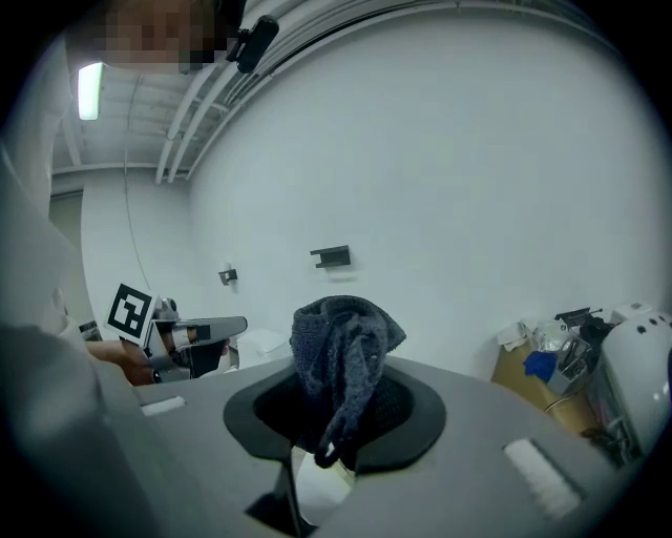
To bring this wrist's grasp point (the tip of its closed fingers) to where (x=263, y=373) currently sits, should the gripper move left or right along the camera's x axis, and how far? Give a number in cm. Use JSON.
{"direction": "left", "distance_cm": 3.1}

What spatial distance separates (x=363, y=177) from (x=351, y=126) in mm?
290

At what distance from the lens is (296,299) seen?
3.374 feet

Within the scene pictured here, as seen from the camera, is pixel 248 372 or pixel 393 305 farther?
pixel 393 305

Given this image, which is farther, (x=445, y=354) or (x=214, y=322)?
(x=445, y=354)

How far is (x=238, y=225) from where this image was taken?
116.6 cm

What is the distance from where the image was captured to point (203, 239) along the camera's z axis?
1577 mm

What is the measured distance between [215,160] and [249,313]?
164.0 centimetres

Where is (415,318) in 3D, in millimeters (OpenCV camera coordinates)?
(372, 215, 689)

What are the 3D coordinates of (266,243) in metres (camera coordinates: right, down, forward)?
(-0.498, -0.214, 1.049)

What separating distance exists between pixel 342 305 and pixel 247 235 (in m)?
1.307

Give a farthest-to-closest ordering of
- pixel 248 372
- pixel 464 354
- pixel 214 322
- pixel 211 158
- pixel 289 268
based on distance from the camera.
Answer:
pixel 211 158 > pixel 289 268 > pixel 464 354 > pixel 214 322 > pixel 248 372

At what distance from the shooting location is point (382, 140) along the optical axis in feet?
1.865

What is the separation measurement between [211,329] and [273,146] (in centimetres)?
116.7

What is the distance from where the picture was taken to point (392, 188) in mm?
609

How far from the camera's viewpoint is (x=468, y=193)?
0.469 m

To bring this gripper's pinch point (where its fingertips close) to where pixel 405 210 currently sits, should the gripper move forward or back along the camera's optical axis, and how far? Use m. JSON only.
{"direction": "forward", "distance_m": 0.499}

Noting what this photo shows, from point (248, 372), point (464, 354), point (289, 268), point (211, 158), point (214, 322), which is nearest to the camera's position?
point (248, 372)

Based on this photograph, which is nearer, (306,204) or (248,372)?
(248,372)

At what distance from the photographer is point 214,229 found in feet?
4.571

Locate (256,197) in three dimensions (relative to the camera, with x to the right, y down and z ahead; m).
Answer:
(-0.577, -0.552, 1.002)

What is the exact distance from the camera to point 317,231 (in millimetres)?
834

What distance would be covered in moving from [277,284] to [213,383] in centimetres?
109.4

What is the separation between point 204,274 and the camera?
1751 millimetres

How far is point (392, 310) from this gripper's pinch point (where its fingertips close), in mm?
699

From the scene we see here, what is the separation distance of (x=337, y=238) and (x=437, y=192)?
49.5 centimetres

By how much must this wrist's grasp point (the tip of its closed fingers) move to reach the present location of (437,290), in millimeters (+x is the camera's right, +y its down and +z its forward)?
(442, 20, 508)
